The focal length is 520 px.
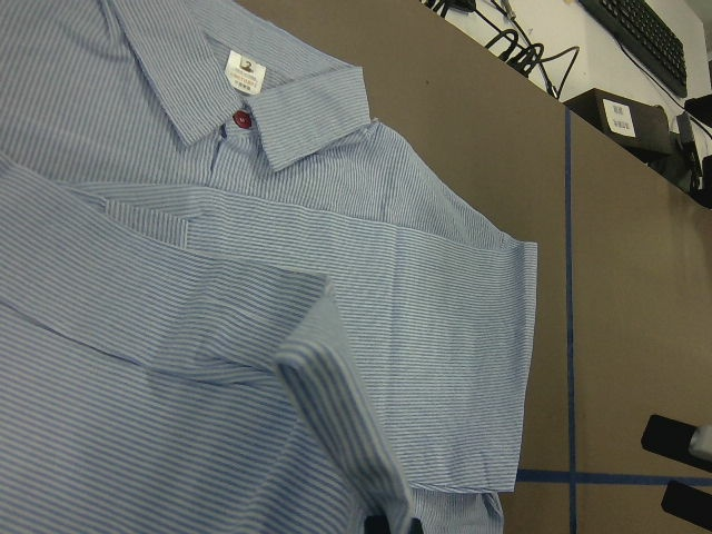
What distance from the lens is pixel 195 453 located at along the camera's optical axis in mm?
260

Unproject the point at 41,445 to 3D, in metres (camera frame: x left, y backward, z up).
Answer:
(0.143, -0.234, -0.080)

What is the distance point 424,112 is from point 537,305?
210 millimetres

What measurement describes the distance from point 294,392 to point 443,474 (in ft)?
0.800

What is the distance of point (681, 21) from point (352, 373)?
1386 mm

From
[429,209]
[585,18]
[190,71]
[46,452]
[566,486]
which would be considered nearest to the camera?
[46,452]

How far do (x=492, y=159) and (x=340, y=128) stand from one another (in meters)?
0.186

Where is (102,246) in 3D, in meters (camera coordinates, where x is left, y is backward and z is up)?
(0.130, -0.266, 0.012)

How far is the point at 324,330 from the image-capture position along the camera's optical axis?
0.542ft

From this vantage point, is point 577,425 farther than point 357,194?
Yes

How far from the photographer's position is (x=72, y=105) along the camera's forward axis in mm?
275

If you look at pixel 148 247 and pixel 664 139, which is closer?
pixel 148 247

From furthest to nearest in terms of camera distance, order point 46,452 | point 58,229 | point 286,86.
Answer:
point 286,86
point 58,229
point 46,452

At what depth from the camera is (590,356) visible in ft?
1.754

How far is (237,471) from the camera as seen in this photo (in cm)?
25.8

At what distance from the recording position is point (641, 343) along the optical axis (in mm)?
604

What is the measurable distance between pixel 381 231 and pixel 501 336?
0.449 feet

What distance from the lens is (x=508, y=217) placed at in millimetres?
493

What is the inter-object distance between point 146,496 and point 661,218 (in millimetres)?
707

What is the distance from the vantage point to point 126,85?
0.293 m

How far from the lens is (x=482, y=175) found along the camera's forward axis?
1.573ft

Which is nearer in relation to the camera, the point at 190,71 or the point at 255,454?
the point at 255,454

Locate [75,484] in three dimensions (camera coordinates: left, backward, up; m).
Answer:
(0.130, -0.238, -0.099)
